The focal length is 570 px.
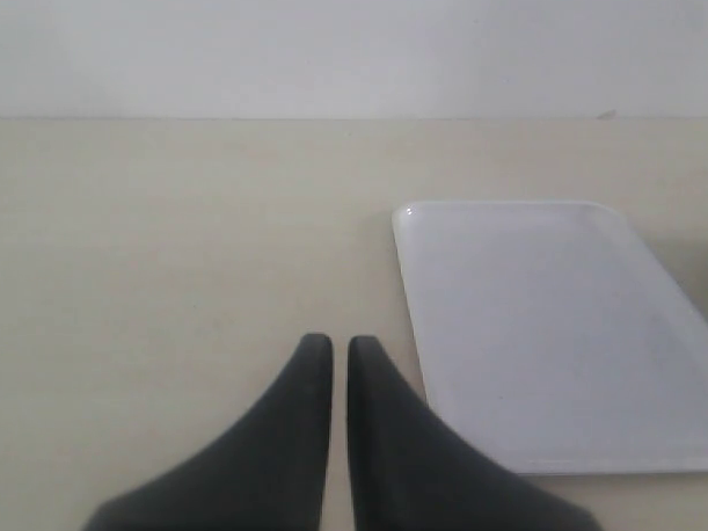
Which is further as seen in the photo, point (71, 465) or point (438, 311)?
point (438, 311)

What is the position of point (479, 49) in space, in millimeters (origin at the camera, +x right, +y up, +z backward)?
(136, 235, -616)

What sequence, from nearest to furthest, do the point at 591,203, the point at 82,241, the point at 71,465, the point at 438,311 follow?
the point at 71,465 → the point at 438,311 → the point at 82,241 → the point at 591,203

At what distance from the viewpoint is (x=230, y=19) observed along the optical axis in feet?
1.885

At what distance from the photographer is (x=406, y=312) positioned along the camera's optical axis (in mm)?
397

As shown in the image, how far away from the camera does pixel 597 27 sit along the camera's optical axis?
612 millimetres

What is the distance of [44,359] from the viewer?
0.351 m

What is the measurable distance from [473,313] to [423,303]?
3.5 cm

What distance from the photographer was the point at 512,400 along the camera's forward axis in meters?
0.339

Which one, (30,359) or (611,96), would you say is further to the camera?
(611,96)

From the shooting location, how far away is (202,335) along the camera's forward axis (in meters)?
0.372

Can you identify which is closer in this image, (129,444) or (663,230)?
(129,444)

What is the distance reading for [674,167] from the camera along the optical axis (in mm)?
585

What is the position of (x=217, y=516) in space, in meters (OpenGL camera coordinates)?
(-0.013, -0.023, -0.054)

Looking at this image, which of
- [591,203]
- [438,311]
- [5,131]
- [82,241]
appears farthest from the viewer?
[5,131]

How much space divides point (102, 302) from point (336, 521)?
223 millimetres

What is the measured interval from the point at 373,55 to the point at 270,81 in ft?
0.382

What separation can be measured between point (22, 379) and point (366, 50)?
45.2 cm

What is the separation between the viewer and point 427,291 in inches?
16.29

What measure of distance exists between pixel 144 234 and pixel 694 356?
15.96 inches

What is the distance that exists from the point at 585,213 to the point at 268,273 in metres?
0.282

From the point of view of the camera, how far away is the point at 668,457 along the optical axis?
12.32 inches

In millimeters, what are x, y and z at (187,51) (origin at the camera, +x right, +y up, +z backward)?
(-175, 225, -593)
